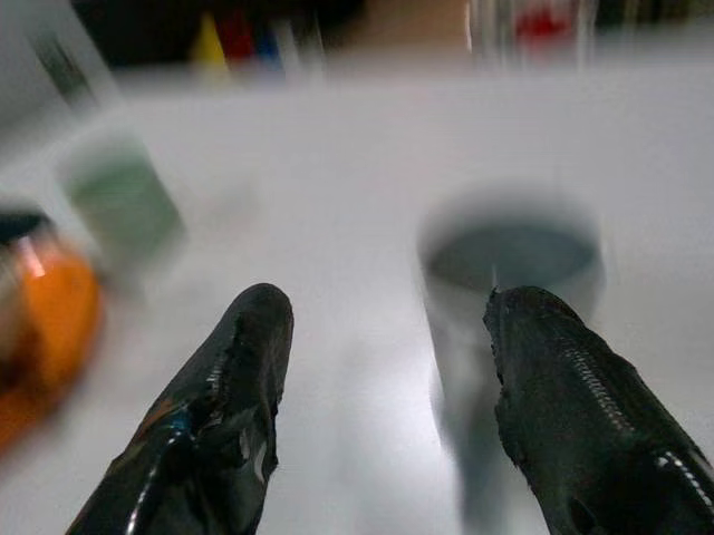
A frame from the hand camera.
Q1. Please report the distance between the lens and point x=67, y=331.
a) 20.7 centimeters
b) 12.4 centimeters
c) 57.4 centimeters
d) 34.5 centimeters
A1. d

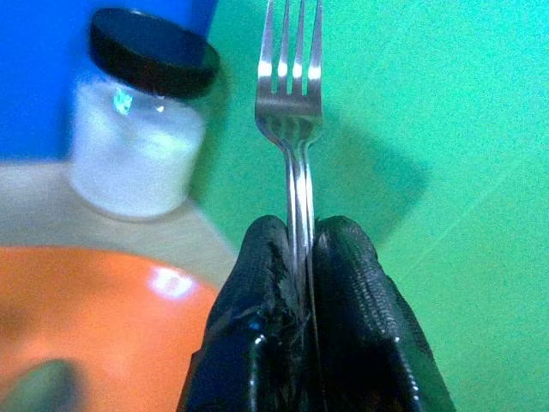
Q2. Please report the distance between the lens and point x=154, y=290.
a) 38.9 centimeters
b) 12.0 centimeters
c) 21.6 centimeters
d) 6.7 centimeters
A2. c

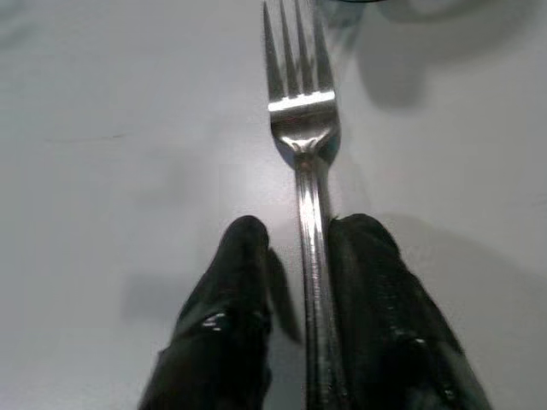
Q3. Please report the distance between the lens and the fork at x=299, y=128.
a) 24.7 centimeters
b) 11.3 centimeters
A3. b

